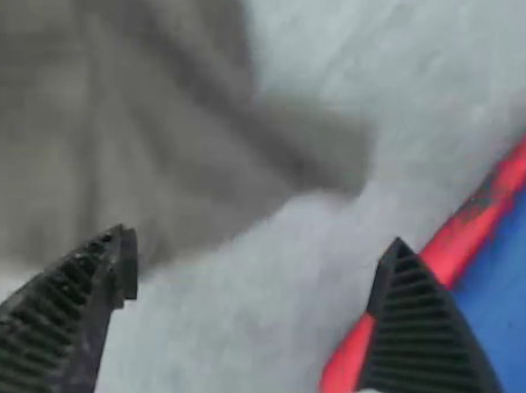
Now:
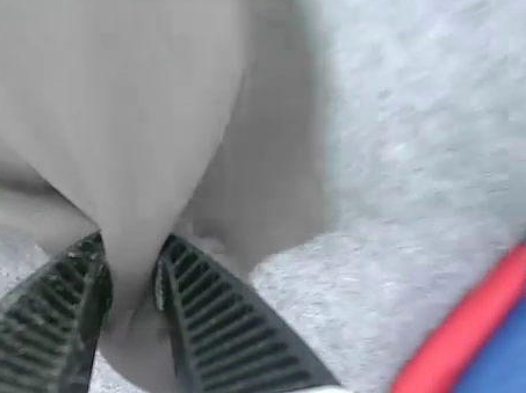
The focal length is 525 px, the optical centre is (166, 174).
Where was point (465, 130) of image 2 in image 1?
[386, 85]
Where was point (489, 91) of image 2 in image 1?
[414, 33]
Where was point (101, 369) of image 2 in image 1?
out of view
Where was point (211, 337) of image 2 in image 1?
on the gripper
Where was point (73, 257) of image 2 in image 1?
on the gripper
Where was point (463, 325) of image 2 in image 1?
hidden
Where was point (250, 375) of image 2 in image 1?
on the gripper
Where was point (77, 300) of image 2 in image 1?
on the gripper
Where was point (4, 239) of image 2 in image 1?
out of view
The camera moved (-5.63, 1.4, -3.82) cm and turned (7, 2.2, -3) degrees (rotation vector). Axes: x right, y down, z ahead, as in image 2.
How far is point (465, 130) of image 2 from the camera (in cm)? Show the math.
Same point in image 1: (386, 85)
Lens distortion: small
Without the rotation = (386, 85) rotated by (-7, -2.2, 3) degrees = (363, 162)
Parallax in x = 363 - 465 = -102 px
Pixels from centre = 363 - 166 = 197 px
Depth = (focal length × move right - pixels from centre × move ahead) / parallax = (525 × (-5.63) - 197 × (-3.82)) / (-102) = (-2955.75 - (-752.54)) / (-102) = -2203.21 / (-102) = 21.6 cm
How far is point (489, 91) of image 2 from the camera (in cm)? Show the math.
Same point in image 1: (414, 33)
Lens distortion: small
Without the rotation = (414, 33) rotated by (-7, -2.2, 3) degrees = (389, 114)
Parallax in x = 389 - 489 = -100 px
Pixels from centre = 389 - 166 = 223 px
Depth = (focal length × move right - pixels from centre × move ahead) / parallax = (525 × (-5.63) - 223 × (-3.82)) / (-100) = (-2955.75 - (-851.86)) / (-100) = -2103.89 / (-100) = 21.0 cm
